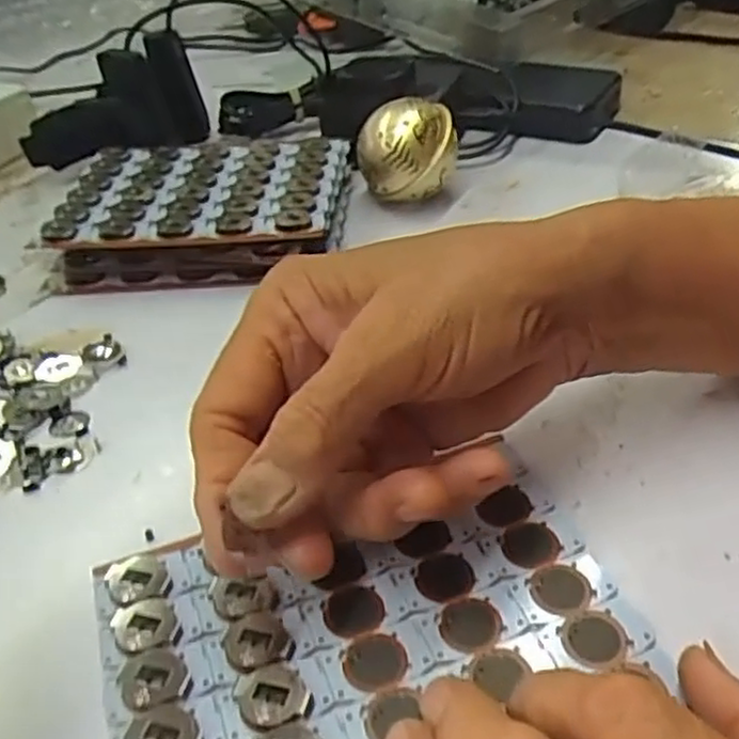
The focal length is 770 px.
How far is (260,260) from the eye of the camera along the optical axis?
37.9cm

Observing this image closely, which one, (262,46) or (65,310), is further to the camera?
(262,46)

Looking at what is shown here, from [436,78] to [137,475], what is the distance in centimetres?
32.0

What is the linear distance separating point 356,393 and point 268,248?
19.2cm

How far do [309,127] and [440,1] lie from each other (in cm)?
12.9

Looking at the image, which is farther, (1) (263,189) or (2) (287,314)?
(1) (263,189)

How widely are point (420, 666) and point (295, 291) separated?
11.4 centimetres

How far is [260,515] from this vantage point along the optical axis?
0.663 ft

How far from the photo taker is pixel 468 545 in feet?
0.816

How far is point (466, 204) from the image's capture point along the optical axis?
0.438 metres

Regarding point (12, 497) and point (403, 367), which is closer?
point (403, 367)

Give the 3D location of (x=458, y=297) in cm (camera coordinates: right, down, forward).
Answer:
(2.4, -2.0, 20.8)

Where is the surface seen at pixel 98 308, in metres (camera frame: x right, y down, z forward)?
(-0.135, -0.031, 0.383)

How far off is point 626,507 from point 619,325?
63 mm

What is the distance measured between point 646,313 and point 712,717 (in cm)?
11.8

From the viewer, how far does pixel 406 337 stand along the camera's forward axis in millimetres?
200

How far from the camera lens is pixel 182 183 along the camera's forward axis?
1.385 ft

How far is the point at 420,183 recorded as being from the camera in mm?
419

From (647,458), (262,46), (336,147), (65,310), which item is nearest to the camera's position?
(647,458)

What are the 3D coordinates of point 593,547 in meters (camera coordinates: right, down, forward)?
(0.071, 0.057, 0.244)

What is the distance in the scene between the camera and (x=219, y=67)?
0.675 meters

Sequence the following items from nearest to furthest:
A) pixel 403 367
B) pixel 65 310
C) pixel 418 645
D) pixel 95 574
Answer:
pixel 403 367
pixel 418 645
pixel 95 574
pixel 65 310

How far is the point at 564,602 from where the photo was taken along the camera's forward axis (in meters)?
0.229
